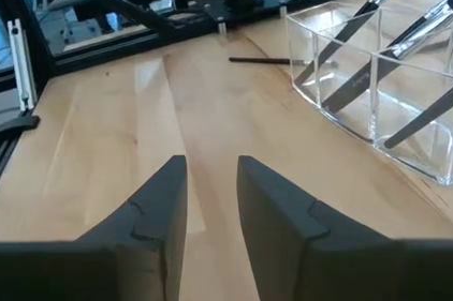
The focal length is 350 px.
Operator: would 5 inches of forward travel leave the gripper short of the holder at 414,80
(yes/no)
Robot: yes
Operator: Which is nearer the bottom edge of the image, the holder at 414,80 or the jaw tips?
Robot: the jaw tips
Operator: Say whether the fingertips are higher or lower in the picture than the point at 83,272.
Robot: higher
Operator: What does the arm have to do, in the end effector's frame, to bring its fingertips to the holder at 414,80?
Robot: right 21.4 centimetres, then down 3.4 centimetres, then forward 22.8 centimetres
